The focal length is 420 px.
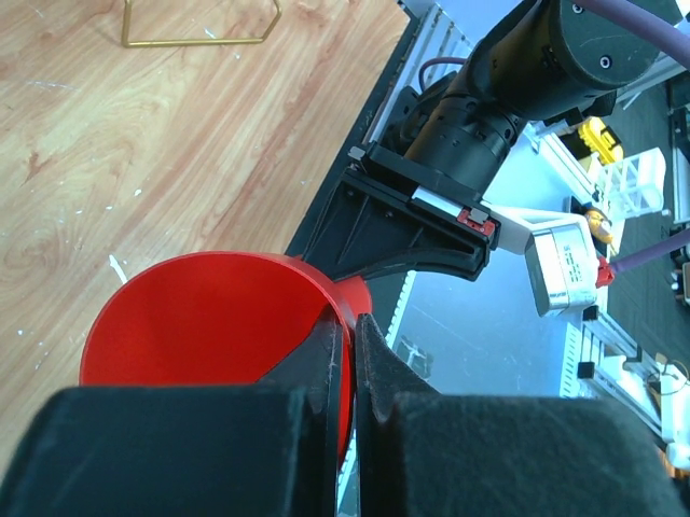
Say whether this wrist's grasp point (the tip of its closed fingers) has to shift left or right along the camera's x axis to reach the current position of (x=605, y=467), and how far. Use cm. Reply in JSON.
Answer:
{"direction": "right", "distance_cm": 1.9}

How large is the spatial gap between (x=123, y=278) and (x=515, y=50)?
31.3 cm

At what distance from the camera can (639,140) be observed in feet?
11.20

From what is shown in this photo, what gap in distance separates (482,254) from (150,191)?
0.28 metres

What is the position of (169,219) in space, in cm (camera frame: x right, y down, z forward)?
(-15.6, -3.7, 36.1)

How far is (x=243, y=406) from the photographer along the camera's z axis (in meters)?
0.03

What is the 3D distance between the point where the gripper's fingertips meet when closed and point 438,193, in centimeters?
11.3

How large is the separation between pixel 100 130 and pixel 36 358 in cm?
18.4

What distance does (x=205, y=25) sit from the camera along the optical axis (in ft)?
1.39

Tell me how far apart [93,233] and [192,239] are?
76mm

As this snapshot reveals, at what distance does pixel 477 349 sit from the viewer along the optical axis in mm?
556

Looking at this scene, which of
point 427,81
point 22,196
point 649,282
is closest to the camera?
point 22,196

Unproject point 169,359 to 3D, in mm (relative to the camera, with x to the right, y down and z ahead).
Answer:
(-67, 36, 155)

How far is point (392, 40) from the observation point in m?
0.60

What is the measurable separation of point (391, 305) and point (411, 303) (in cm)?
3.2

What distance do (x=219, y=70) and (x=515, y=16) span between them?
11.23 inches

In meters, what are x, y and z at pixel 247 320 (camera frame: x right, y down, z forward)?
(-0.042, 0.024, 0.171)

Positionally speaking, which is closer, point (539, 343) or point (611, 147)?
point (539, 343)

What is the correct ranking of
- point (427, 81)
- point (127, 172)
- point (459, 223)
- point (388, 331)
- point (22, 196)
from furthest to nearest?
point (427, 81)
point (388, 331)
point (127, 172)
point (22, 196)
point (459, 223)

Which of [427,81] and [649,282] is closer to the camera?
[427,81]

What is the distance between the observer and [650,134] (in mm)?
3637

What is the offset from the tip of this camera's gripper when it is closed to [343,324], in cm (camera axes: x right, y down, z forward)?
(-0.2, -0.1, -2.8)

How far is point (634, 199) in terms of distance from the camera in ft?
6.56

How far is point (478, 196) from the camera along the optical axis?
0.760 feet

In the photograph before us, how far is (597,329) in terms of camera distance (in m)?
0.74

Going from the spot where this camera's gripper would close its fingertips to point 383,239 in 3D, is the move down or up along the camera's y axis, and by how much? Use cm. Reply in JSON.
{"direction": "up", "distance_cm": 3.2}
